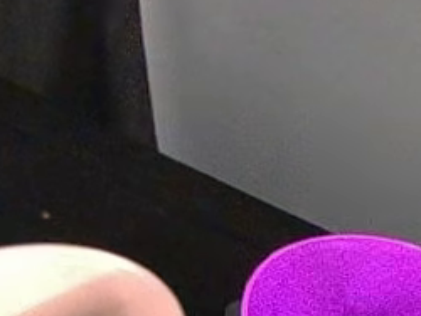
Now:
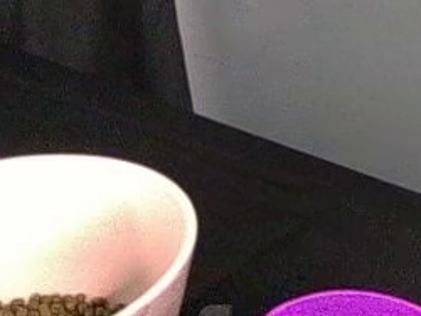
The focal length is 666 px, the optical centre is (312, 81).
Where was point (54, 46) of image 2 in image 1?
[14, 55]
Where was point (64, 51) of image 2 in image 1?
[24, 61]
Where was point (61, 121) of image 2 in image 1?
[30, 161]
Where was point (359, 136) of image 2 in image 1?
[318, 162]
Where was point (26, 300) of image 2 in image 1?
out of view
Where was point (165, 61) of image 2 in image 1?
[128, 78]
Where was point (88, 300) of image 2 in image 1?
out of view
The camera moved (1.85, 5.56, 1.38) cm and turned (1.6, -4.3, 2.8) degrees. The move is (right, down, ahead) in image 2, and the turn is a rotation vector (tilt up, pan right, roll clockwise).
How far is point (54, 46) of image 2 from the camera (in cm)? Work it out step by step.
Match in image 1: (14, 55)
Lens distortion: small
Corrected for the turn = (14, 55) rotated by (-1.6, 4.3, -2.8) degrees = (72, 87)
Disparity in y = 87 - 46 = 41 px
Pixels from centre = 87 - 81 = 6 px
Depth = (focal length · move down - pixels from centre · move ahead) / disparity = (666 · 5.56 - 6 · 1.38) / 41 = (3702.96 - 8.28) / 41 = 3694.68 / 41 = 90.1 cm
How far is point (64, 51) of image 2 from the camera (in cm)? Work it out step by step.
Match in image 1: (24, 61)
Lens distortion: small
Corrected for the turn = (24, 61) rotated by (-1.6, 4.3, -2.8) degrees = (81, 92)
Disparity in y = 92 - 51 = 41 px
Pixels from centre = 92 - 81 = 11 px
Depth = (focal length · move down - pixels from centre · move ahead) / disparity = (666 · 5.56 - 11 · 1.38) / 41 = (3702.96 - 15.18) / 41 = 3687.78 / 41 = 89.9 cm
